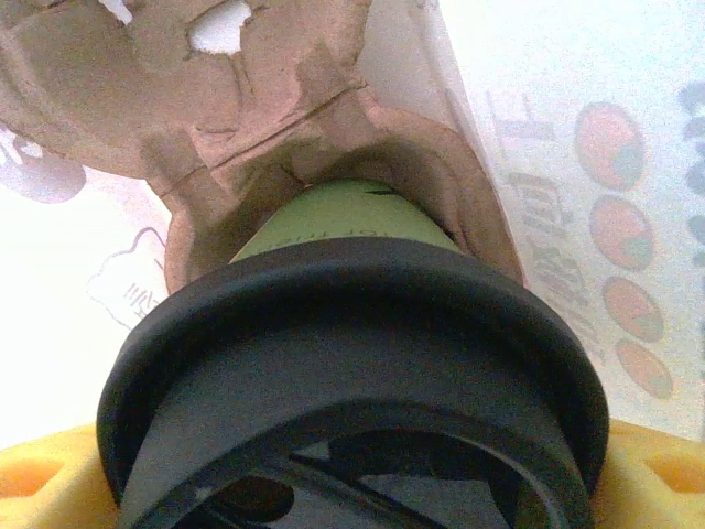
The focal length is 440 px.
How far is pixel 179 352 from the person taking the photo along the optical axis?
0.069 m

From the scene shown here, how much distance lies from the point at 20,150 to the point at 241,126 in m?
0.080

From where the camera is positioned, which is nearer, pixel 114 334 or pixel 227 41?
pixel 227 41

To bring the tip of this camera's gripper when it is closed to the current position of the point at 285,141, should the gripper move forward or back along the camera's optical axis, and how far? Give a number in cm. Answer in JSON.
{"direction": "forward", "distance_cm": 5.3}

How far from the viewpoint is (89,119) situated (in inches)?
5.89

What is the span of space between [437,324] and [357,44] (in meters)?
0.109

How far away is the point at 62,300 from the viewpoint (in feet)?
0.595

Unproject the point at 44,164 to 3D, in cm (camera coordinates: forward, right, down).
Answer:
(15.6, -11.2, -3.8)

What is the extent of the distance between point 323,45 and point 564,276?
12.7cm

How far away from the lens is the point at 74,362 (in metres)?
0.194

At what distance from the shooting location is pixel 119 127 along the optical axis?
152 millimetres

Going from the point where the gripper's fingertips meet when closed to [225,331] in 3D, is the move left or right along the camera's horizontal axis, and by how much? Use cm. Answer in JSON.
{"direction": "left", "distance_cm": 2.1}

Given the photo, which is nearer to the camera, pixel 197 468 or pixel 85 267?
pixel 197 468

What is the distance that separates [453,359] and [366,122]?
105mm

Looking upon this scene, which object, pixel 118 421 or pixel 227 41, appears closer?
pixel 118 421

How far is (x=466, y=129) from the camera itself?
15.5cm

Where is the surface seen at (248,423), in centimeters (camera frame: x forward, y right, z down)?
(5.4, -1.3, 1.9)

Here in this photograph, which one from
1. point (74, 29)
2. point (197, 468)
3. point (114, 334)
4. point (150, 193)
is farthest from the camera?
point (114, 334)

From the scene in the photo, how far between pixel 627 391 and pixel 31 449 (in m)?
0.219

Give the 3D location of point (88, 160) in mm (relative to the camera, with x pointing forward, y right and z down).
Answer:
(155, -95, -39)

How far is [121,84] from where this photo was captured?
0.491ft

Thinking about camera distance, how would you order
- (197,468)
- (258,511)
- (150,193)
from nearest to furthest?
(197,468) < (258,511) < (150,193)

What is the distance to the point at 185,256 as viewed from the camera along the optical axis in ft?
0.521

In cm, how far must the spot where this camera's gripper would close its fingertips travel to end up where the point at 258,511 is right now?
2.7

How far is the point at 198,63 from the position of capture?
0.146 meters

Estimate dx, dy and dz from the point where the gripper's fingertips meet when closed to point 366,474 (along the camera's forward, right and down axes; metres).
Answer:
(-0.021, 0.002, -0.001)

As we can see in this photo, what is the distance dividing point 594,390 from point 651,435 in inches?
0.72
